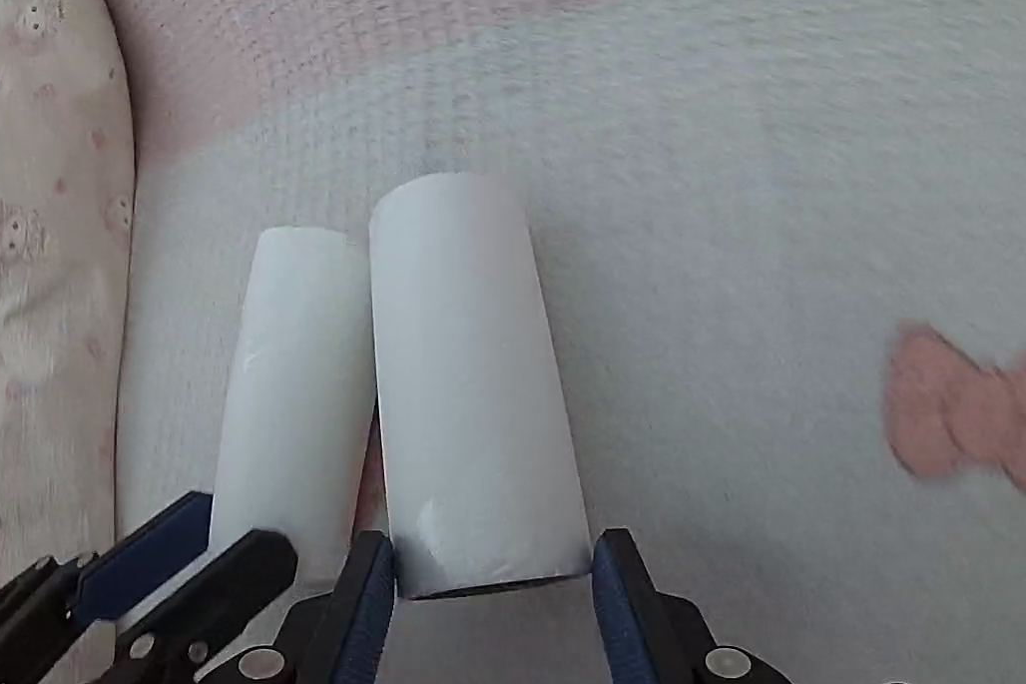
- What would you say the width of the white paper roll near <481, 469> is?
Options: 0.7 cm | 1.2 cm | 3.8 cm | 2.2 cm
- 3.8 cm
